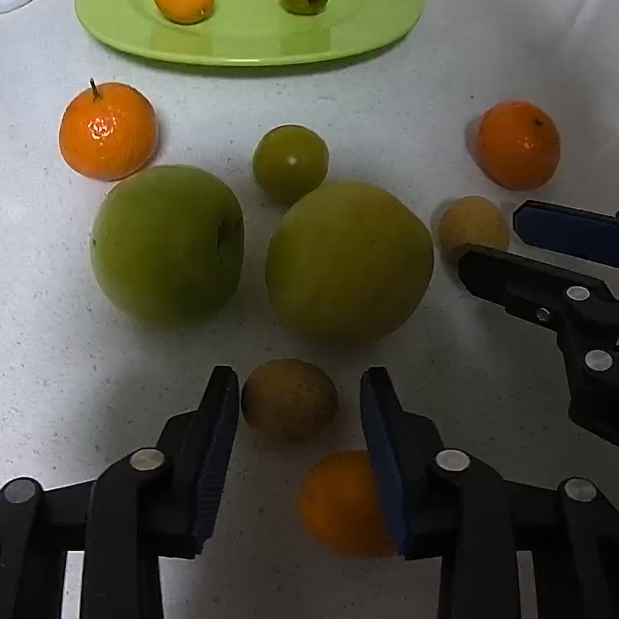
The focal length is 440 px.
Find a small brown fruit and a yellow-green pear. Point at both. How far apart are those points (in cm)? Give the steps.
Small brown fruit: pixel (290, 399), depth ≈ 11.5 cm
Yellow-green pear: pixel (348, 271), depth ≈ 11.2 cm
Difference in the image plane ≈ 3.8 cm
Depth difference = 11.5 - 11.2 = 0.3 cm
Distance = √(difference in the image plane² + depth difference²) = √(3.8² + 0.3²) = 3.8 cm
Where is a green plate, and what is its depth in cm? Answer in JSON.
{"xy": [375, 22], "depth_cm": 21.6}
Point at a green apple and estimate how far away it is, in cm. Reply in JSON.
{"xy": [168, 245], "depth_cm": 11.0}
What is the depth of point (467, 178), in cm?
18.9
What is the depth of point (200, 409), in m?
0.098
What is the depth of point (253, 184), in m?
0.174
